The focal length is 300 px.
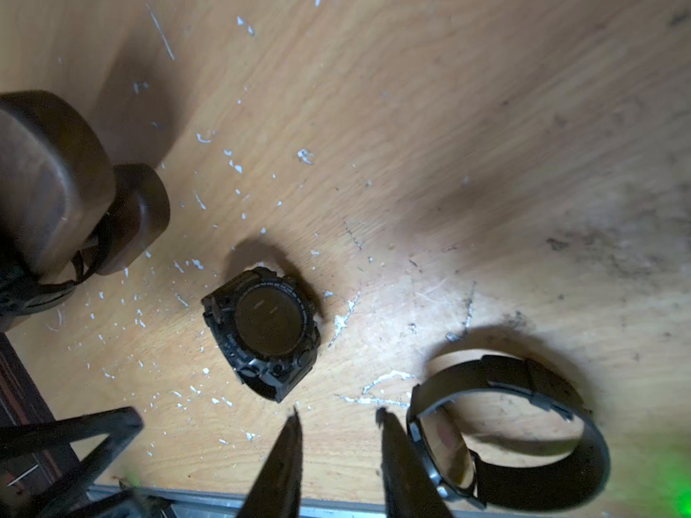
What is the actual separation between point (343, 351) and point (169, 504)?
409 mm

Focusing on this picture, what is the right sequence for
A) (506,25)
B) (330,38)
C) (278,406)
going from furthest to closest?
1. (278,406)
2. (330,38)
3. (506,25)

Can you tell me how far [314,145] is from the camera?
14.6cm

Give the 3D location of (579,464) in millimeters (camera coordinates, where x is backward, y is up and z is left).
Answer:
(-125, -77, -94)

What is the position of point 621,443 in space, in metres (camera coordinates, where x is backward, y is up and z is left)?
(-0.124, -0.069, -0.110)

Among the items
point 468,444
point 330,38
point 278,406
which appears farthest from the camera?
point 278,406

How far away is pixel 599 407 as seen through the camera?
0.124 metres

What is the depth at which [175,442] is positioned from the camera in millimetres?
325

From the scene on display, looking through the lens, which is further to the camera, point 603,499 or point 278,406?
point 278,406

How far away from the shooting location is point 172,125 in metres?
0.185

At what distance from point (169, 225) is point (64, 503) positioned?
15.3 cm

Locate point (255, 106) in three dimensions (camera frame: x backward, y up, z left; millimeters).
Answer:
(-154, 74, 47)

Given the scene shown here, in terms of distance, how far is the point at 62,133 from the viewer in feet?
0.369

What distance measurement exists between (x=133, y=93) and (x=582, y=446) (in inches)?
11.83

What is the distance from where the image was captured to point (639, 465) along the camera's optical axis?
0.123 metres

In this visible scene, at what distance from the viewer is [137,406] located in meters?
0.348

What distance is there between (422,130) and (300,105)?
0.196ft

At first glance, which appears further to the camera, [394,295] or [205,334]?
[205,334]

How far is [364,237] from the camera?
148 mm

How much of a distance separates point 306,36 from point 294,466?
0.495 feet

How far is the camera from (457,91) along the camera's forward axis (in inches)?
4.47

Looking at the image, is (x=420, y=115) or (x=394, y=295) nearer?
(x=420, y=115)

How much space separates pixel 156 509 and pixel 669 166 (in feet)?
1.853
